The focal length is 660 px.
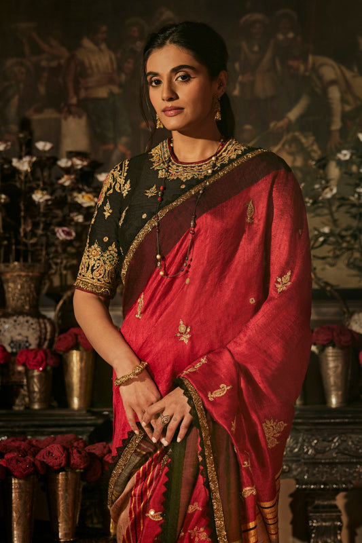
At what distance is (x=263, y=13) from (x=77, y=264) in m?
1.66

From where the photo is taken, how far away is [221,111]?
153 cm

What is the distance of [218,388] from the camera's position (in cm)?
125

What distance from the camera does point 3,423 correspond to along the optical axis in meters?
2.92

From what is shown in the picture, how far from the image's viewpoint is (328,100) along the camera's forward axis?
3.49 meters

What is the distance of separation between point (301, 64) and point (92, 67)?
3.68 ft

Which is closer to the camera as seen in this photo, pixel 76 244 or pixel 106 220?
pixel 106 220

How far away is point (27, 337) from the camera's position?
3.09 m

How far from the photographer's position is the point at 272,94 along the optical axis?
3.49 metres

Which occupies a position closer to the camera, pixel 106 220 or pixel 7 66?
pixel 106 220

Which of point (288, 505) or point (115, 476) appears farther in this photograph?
point (288, 505)

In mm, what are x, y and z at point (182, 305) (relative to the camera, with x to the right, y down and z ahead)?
(3, 70, 1354)

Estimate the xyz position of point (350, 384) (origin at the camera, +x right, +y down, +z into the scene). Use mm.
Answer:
(792, 527, 3074)

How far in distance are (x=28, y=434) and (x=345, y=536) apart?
157 centimetres

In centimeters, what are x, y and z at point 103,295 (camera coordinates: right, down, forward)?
(-17, 5, 145)

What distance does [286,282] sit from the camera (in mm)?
1332

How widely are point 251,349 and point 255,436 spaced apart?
0.17 meters

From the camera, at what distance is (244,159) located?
1.45m

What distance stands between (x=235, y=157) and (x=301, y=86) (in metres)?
2.22

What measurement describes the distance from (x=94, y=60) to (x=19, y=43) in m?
0.43

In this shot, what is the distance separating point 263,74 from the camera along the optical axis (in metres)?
3.50
